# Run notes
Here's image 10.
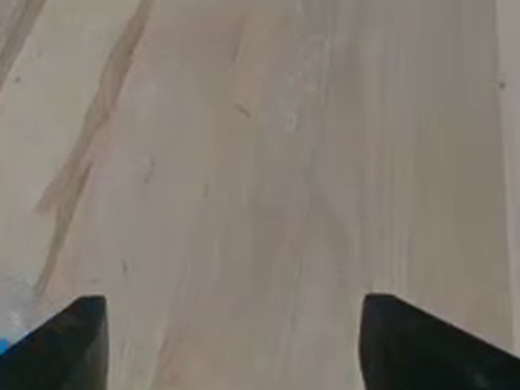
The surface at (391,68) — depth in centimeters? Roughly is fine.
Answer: approx. 39 centimeters
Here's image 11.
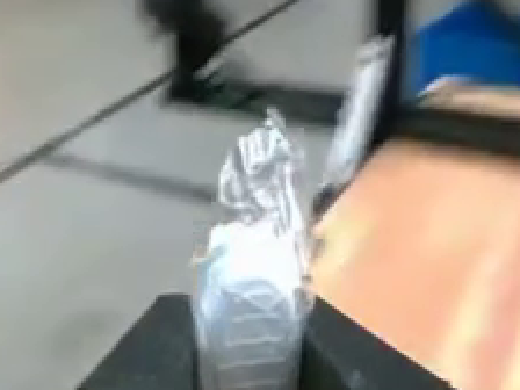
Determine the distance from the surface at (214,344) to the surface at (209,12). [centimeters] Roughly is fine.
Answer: approx. 80 centimeters
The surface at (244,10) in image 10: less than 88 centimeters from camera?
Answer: yep
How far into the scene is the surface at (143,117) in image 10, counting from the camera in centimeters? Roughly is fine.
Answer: approx. 32 centimeters
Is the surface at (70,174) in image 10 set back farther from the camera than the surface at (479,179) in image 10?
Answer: nope
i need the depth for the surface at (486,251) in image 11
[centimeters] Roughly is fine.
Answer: approx. 63 centimeters
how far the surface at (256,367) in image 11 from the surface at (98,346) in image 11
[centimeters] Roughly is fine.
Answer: approx. 183 centimeters
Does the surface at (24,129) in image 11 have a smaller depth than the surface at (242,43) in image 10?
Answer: nope
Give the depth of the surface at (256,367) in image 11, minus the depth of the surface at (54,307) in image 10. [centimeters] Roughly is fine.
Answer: -17 centimeters
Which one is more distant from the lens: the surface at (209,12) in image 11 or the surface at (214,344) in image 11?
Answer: the surface at (209,12) in image 11
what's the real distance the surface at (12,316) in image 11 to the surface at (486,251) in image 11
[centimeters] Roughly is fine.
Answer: approx. 159 centimeters
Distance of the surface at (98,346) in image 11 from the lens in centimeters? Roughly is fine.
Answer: approx. 185 centimeters
